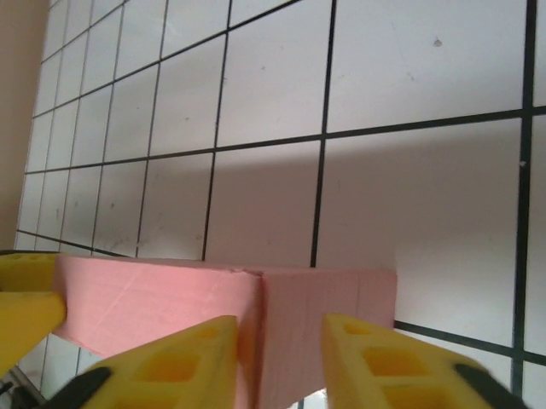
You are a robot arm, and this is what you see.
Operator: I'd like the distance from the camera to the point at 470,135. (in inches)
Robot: 6.1 in
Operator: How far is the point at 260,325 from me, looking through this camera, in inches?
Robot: 3.5 in
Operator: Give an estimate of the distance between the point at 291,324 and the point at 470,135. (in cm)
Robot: 12.3 cm
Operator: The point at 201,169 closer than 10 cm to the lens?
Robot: no
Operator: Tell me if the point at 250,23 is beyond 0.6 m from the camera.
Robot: no
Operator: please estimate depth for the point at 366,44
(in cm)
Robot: 19.3 cm
